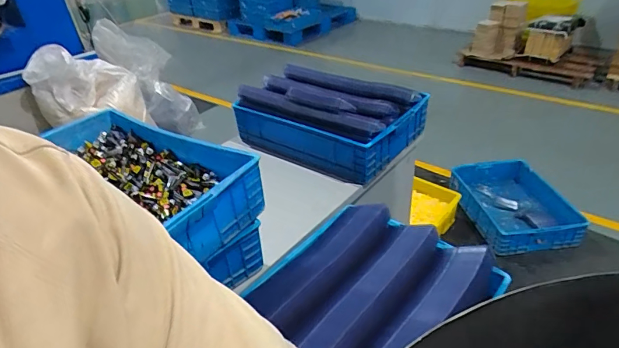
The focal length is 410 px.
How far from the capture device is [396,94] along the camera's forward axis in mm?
1243

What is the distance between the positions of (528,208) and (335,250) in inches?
62.51

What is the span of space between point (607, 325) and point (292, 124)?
2.775ft

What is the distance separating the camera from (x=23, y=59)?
2.105 meters

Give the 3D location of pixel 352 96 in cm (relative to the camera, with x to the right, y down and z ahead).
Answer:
(12.4, -22.1, 116.8)

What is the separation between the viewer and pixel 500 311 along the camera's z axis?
0.519 m

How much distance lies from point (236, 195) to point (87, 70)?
2028 millimetres

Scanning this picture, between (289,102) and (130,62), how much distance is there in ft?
6.211

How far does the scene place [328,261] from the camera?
0.790 meters

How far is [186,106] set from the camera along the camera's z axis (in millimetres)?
2710

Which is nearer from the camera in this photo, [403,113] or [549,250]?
[403,113]

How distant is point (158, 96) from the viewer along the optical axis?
266.0cm

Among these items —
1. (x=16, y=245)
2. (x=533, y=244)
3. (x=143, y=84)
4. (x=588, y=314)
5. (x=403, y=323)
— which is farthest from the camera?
(x=143, y=84)

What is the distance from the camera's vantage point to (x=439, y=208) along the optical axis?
1.883 m

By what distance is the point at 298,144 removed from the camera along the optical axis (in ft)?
3.837

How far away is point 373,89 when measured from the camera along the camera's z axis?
1.237 m

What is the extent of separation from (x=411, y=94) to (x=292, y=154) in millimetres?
417

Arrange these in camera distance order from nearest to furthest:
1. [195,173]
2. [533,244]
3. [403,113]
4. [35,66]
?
[195,173] → [403,113] → [533,244] → [35,66]

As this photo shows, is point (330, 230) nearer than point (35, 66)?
Yes

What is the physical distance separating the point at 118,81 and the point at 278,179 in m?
1.509

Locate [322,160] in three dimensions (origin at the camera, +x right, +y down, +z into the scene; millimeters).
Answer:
(37, -37, 1143)

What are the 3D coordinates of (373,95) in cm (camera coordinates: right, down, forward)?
(19.0, -23.4, 121.5)
